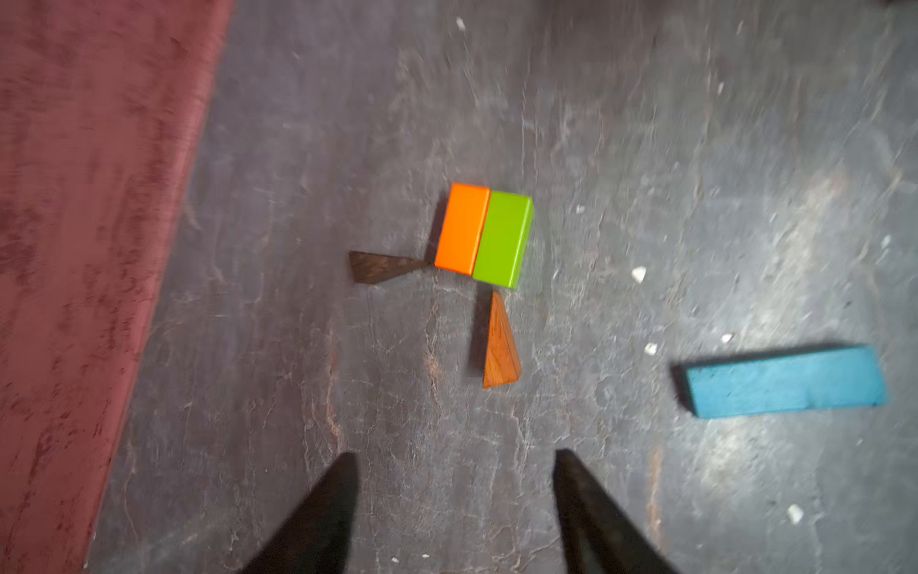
Please report the distance between the fingertips and the dark wedge. Measure in centimeters. Leave out the unit.
18.2

Please report the distance between the fingertips and the blue bar. Measure in centimeters. Leave out the unit.
21.1

Please report the distance between the fingertips and the joined orange block. Measure in centimeters. Leave out the unit.
16.6

